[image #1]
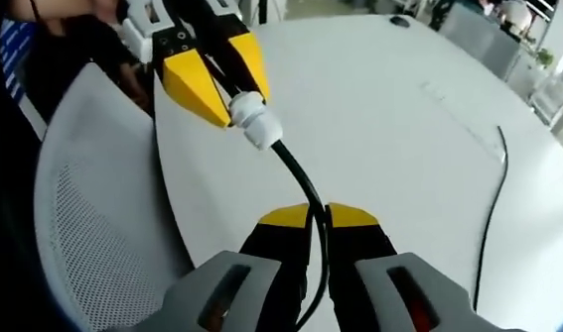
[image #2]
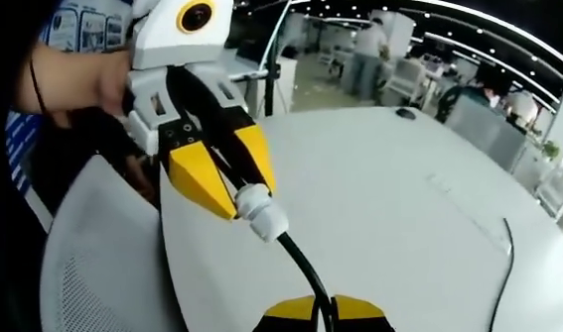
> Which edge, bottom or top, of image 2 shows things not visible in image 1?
top
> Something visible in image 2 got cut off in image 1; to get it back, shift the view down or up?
up
